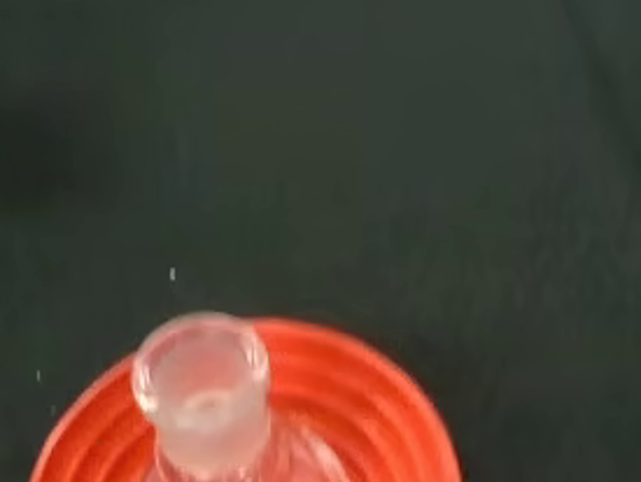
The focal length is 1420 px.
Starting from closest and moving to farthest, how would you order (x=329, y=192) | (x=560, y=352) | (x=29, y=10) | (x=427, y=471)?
(x=427, y=471), (x=560, y=352), (x=329, y=192), (x=29, y=10)

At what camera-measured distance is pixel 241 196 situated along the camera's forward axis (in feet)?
1.379

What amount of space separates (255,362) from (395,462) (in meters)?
0.057

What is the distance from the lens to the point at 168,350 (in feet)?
0.894

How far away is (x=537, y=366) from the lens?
1.226 feet

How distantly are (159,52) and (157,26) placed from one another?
13mm

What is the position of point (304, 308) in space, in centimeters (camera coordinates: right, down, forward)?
(-0.5, 1.9, 39.3)

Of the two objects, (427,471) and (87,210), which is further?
(87,210)

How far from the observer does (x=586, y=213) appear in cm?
40.3

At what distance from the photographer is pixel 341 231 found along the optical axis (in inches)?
16.07

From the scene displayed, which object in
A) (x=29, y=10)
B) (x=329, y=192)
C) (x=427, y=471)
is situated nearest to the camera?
(x=427, y=471)

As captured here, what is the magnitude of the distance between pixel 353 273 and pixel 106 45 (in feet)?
0.427

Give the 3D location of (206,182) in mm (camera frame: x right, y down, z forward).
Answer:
(-34, -17, 426)

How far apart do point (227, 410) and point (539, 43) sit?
0.720ft

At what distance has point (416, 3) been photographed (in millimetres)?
464

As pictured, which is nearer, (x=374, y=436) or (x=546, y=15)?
(x=374, y=436)

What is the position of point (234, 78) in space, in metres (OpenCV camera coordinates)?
(-0.027, -0.052, 0.452)

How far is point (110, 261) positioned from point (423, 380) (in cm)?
9.9

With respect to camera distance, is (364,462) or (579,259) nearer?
(364,462)

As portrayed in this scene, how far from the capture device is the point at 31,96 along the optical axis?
1.498 feet

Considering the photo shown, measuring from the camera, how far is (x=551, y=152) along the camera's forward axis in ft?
1.373

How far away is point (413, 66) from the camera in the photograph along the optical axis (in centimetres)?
44.7

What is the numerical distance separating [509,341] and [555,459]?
0.036 meters
